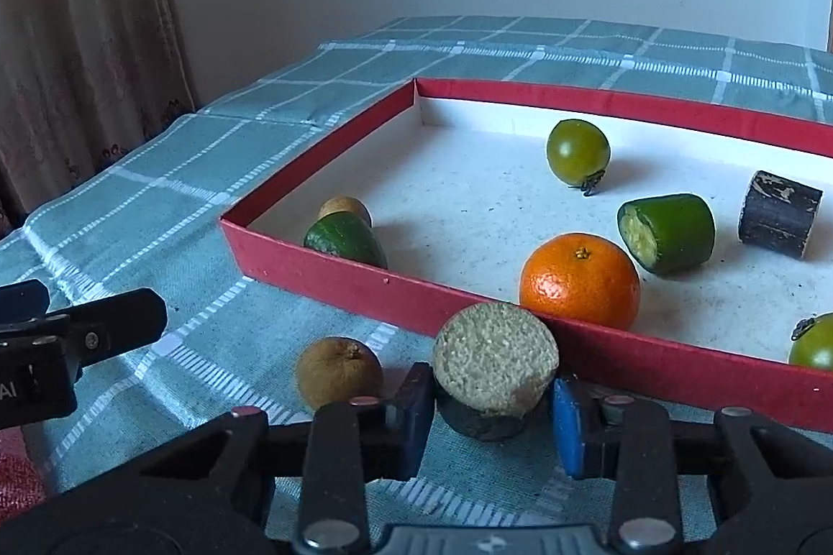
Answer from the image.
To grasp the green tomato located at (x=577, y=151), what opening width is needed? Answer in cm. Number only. 3.4
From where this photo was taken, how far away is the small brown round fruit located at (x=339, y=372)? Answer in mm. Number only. 167
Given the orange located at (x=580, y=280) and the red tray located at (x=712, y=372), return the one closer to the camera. red tray
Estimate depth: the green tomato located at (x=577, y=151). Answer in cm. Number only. 26.6
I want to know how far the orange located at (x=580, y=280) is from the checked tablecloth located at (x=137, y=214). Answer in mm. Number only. 312
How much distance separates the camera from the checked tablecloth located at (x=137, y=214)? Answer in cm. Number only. 31.8
